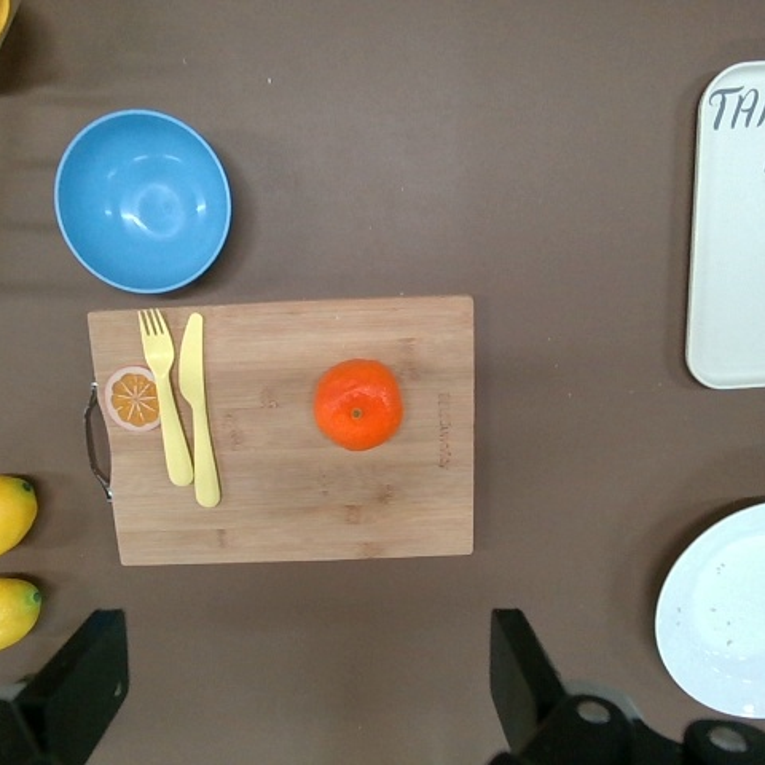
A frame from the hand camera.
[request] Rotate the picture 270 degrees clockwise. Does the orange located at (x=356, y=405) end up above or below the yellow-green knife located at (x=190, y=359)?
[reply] above
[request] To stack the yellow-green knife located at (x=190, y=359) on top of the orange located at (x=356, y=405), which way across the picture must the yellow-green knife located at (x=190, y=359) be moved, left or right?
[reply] right
